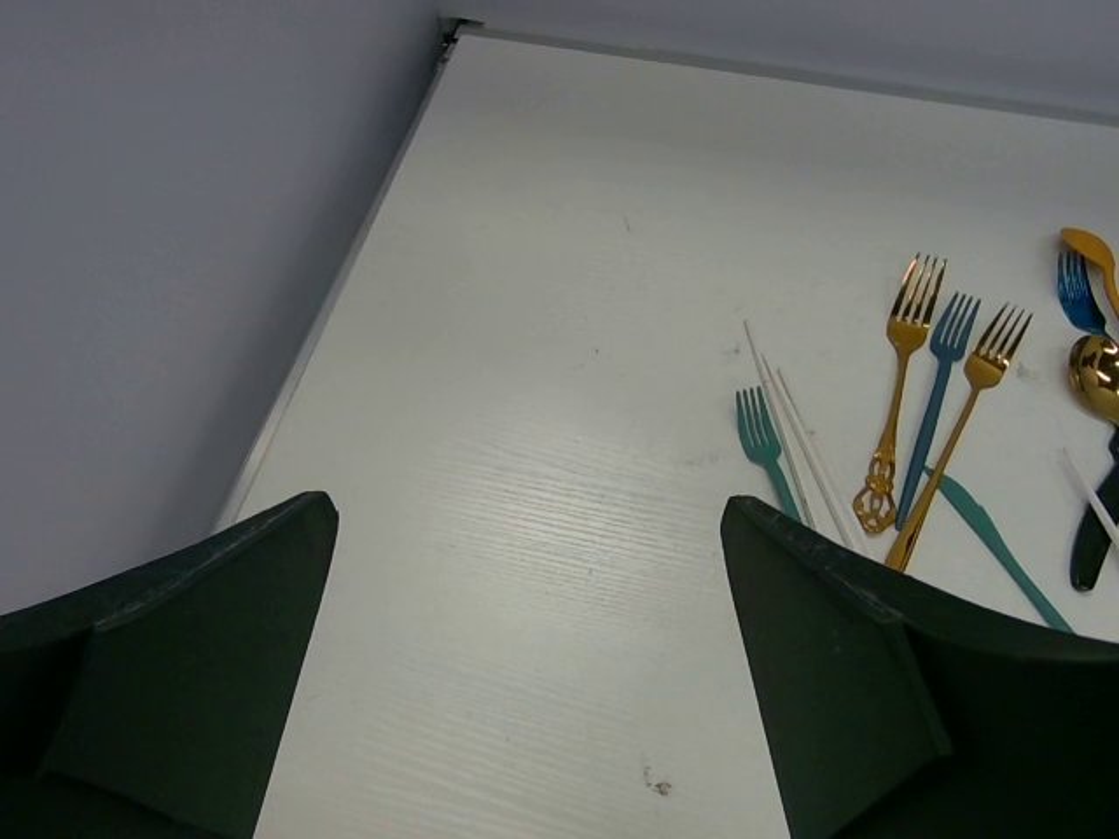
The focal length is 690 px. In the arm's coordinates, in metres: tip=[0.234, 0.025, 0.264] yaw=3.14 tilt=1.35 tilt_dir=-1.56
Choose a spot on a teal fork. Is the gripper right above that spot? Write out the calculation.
Teal fork: at (756, 427)
Going straight down, the gripper lands at: (559, 670)
Offset right in the image ≈ 0.127 m
Offset up in the image ≈ 0.148 m
Image right, in the arm's axes = (cos(yaw), sin(yaw)) = (cos(3.14), sin(3.14)) = (-1.000, 0.002)
Image up, in the arm's axes = (-sin(yaw), cos(yaw)) = (-0.002, -1.000)
Move = offset right × image right + offset up × image up = 0.127 × (-1.000, 0.002) + 0.148 × (-0.002, -1.000) = (-0.127, -0.148) m
Goal = tip + move = (0.234, 0.025) + (-0.127, -0.148) = (0.107, -0.123) m
Length of the move = √((-0.127)² + (-0.148)²) = 0.195 m
Lined up (within 0.02 m)? 0.195 ≥ 0.02, so no
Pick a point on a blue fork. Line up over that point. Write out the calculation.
Blue fork: at (953, 327)
Going straight down, the gripper lands at: (559, 670)
Offset right in the image ≈ 0.271 m
Offset up in the image ≈ 0.221 m
Image right, in the arm's axes = (cos(yaw), sin(yaw)) = (cos(3.14), sin(3.14)) = (-1.000, 0.002)
Image up, in the arm's axes = (-sin(yaw), cos(yaw)) = (-0.002, -1.000)
Move = offset right × image right + offset up × image up = 0.271 × (-1.000, 0.002) + 0.221 × (-0.002, -1.000) = (-0.271, -0.220) m
Goal = tip + move = (0.234, 0.025) + (-0.271, -0.220) = (-0.037, -0.195) m
Length of the move = √((-0.271)² + (-0.220)²) = 0.349 m
Lined up before moving (within 0.02 m)? 0.349 ≥ 0.02, so no
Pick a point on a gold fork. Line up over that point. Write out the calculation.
Gold fork: at (906, 327)
Going straight down, the gripper lands at: (559, 670)
Offset right in the image ≈ 0.238 m
Offset up in the image ≈ 0.221 m
Image right, in the arm's axes = (cos(yaw), sin(yaw)) = (cos(3.14), sin(3.14)) = (-1.000, 0.002)
Image up, in the arm's axes = (-sin(yaw), cos(yaw)) = (-0.002, -1.000)
Move = offset right × image right + offset up × image up = 0.238 × (-1.000, 0.002) + 0.221 × (-0.002, -1.000) = (-0.238, -0.221) m
Goal = tip + move = (0.234, 0.025) + (-0.238, -0.221) = (-0.004, -0.196) m
Length of the move = √((-0.238)² + (-0.221)²) = 0.325 m
Lined up before moving (within 0.02 m)? 0.325 ≥ 0.02, so no
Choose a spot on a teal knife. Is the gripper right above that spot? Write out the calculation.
Teal knife: at (966, 506)
Going straight down, the gripper lands at: (559, 670)
Offset right in the image ≈ 0.246 m
Offset up in the image ≈ 0.093 m
Image right, in the arm's axes = (cos(yaw), sin(yaw)) = (cos(3.14), sin(3.14)) = (-1.000, 0.002)
Image up, in the arm's axes = (-sin(yaw), cos(yaw)) = (-0.002, -1.000)
Move = offset right × image right + offset up × image up = 0.246 × (-1.000, 0.002) + 0.093 × (-0.002, -1.000) = (-0.246, -0.093) m
Goal = tip + move = (0.234, 0.025) + (-0.246, -0.093) = (-0.012, -0.068) m
Length of the move = √((-0.246)² + (-0.093)²) = 0.263 m
Lined up (within 0.02 m)? 0.263 ≥ 0.02, so no
